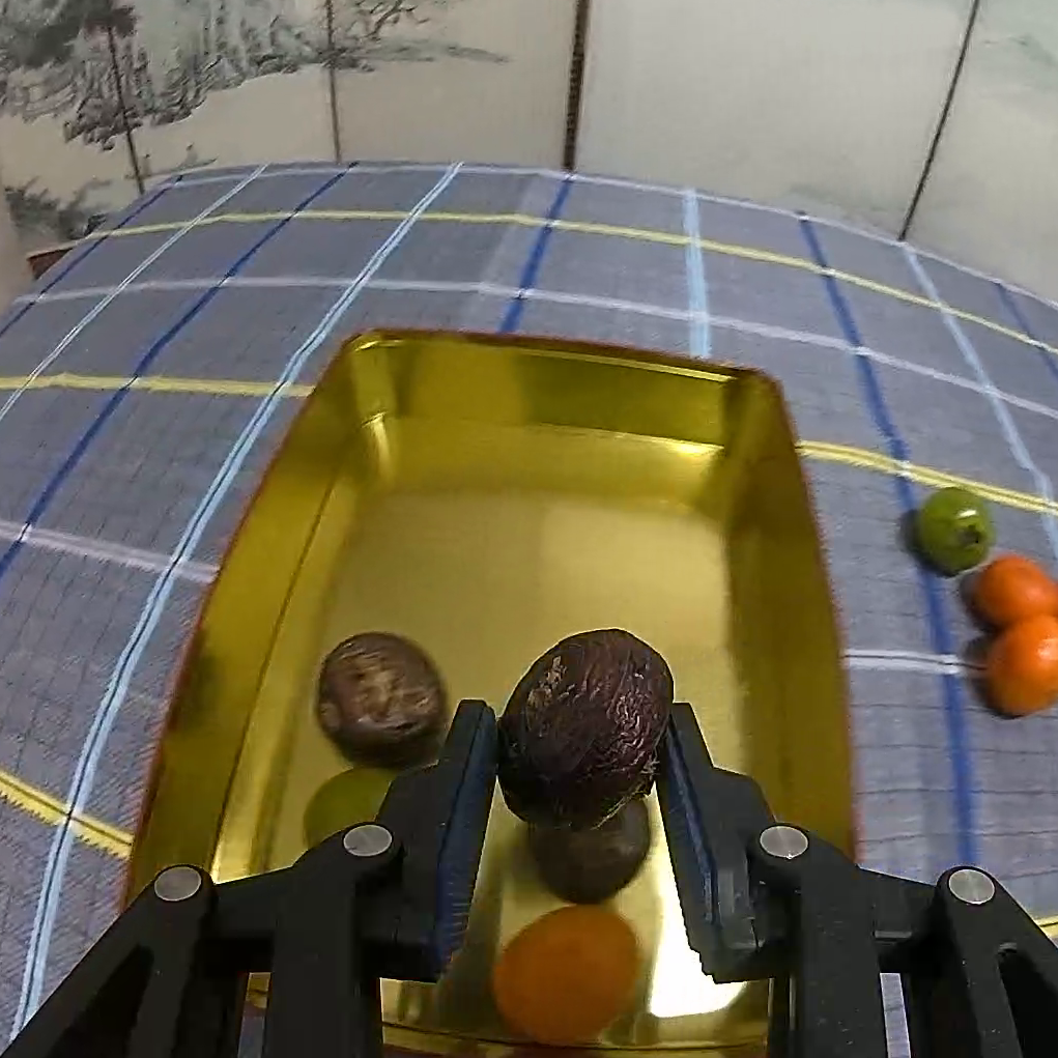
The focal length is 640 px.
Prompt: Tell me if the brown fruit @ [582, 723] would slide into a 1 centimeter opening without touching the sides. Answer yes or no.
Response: no

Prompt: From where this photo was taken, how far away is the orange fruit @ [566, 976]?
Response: 0.13 meters

